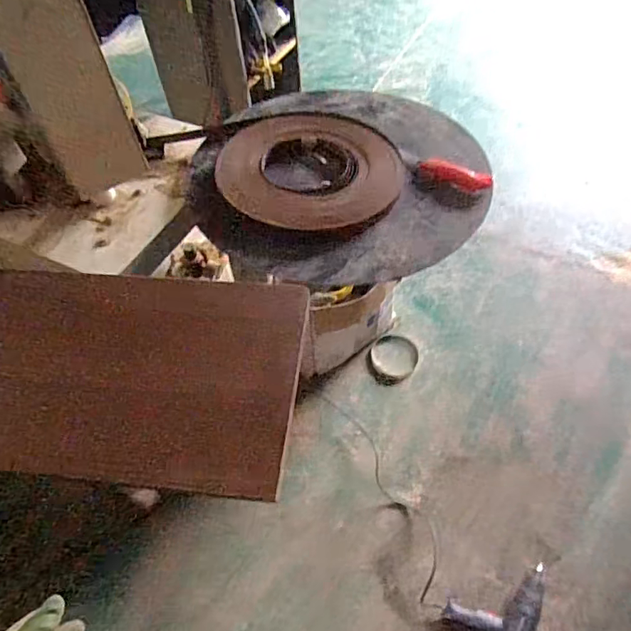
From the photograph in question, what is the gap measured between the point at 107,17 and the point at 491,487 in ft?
7.812

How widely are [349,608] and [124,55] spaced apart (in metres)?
2.340

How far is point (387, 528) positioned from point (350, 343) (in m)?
0.543

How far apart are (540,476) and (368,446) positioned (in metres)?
0.503

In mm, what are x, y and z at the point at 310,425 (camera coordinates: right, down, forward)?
(-14, 340, 1538)

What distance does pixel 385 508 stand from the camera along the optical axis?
136.3 centimetres

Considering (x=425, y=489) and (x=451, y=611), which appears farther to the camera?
(x=425, y=489)

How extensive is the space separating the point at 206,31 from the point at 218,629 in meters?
1.512

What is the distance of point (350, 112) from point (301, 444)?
0.937 m

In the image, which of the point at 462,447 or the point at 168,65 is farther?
the point at 462,447

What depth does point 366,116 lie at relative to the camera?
1.094 metres

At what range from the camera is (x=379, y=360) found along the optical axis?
166.1cm

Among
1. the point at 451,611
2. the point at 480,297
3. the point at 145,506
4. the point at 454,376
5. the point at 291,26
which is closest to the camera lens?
the point at 451,611

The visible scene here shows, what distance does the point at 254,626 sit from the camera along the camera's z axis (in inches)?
49.49

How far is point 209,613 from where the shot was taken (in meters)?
1.264

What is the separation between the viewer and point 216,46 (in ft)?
4.234

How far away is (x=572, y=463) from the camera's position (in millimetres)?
1433

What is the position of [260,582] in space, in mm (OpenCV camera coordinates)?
(-145, 702, 1307)

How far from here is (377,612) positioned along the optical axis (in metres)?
1.244

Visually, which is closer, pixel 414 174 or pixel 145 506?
pixel 414 174

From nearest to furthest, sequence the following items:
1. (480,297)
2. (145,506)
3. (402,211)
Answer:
(402,211) < (145,506) < (480,297)

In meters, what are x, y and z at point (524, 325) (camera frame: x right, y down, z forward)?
(0.750, 0.037, 1.786)

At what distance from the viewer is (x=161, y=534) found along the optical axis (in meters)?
1.318
